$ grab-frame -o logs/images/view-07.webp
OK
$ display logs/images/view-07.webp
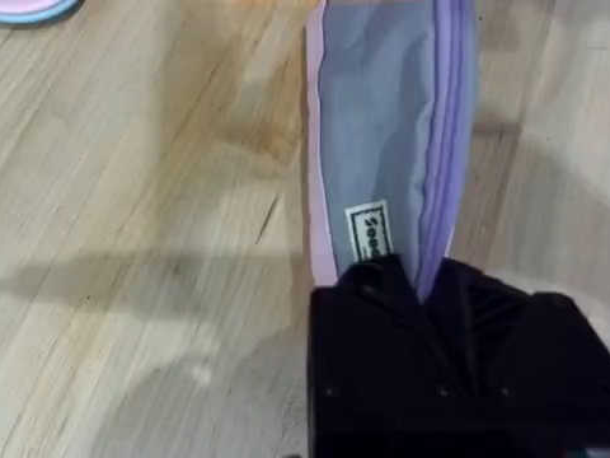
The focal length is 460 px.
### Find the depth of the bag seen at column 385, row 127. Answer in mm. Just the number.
204

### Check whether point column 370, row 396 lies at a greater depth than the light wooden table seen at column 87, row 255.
Nope.

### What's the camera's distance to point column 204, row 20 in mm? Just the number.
283

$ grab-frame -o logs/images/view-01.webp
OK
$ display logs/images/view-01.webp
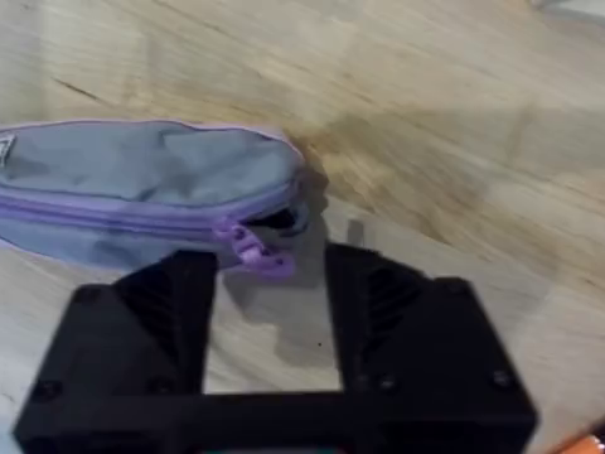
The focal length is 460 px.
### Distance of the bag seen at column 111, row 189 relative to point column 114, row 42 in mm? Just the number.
131

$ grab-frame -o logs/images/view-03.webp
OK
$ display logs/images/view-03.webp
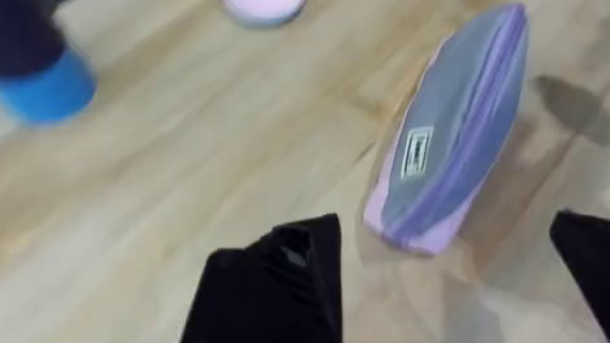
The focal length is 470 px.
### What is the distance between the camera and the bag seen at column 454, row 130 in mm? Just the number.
313

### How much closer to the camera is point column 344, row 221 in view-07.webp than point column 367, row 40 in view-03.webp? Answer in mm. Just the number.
249

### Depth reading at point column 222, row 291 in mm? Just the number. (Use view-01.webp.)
279

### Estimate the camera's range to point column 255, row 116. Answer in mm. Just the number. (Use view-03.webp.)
422

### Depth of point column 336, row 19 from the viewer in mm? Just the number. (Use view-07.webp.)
243

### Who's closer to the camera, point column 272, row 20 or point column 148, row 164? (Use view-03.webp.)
point column 148, row 164

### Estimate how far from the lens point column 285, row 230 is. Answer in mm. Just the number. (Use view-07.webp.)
265

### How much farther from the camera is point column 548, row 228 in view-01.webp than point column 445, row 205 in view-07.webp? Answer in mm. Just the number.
79

